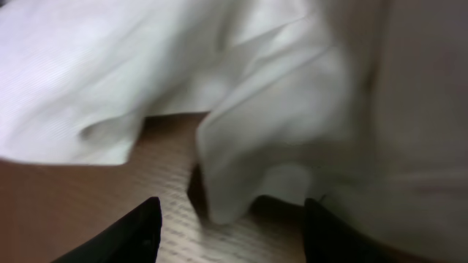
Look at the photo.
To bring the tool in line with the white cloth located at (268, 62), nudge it right.
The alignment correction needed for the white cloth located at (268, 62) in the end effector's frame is 1.5 cm right and 5.6 cm up.
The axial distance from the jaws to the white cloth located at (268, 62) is 2.7 cm.
